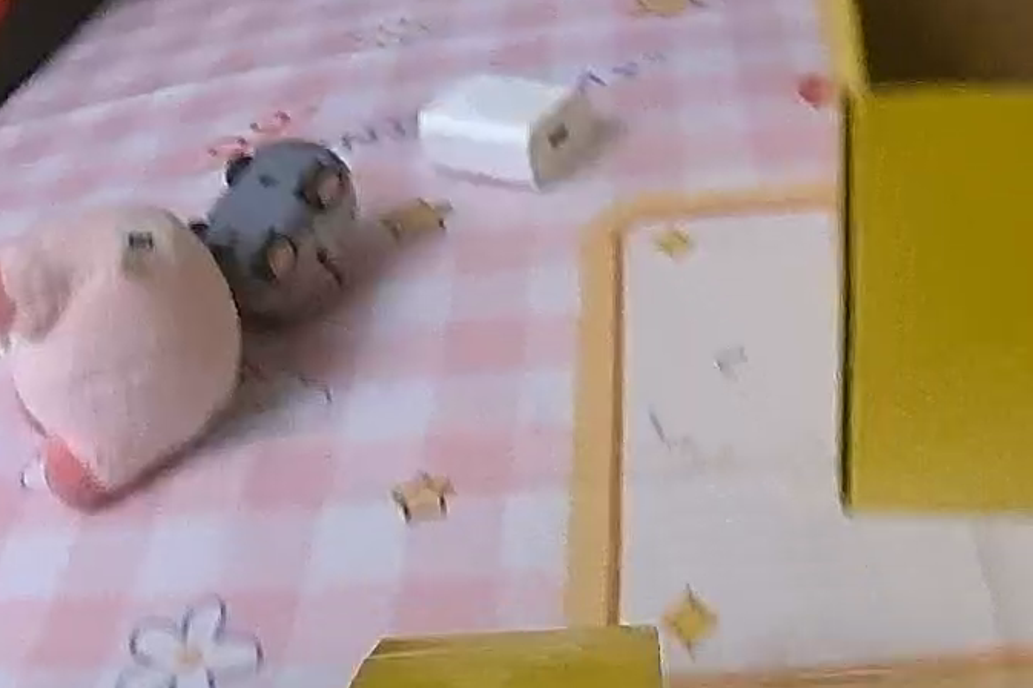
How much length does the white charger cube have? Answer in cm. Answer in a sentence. The longest measurement of the white charger cube is around 6.7 cm.
